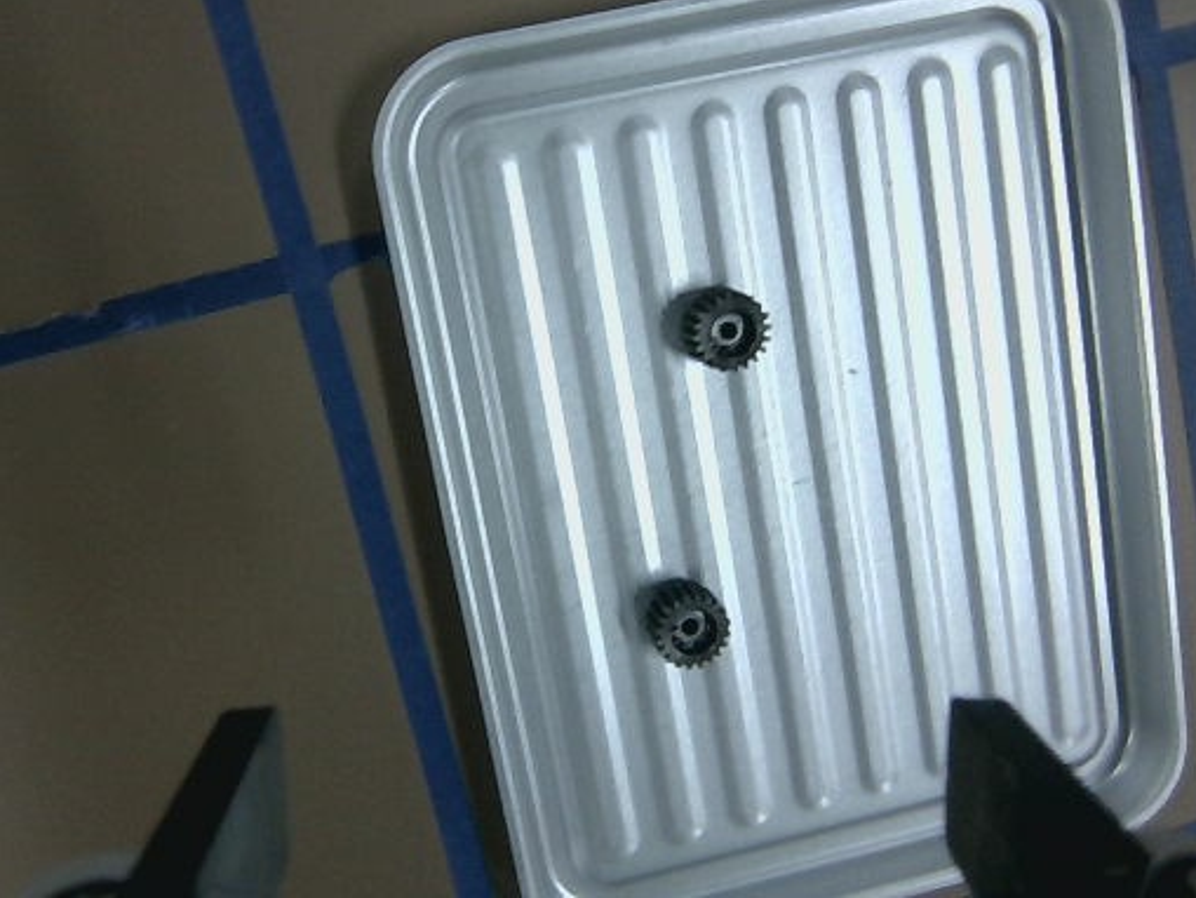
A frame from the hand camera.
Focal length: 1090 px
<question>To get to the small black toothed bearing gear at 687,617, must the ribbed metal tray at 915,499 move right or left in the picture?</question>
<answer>Left</answer>
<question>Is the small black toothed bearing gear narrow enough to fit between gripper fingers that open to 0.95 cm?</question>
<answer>Nope</answer>
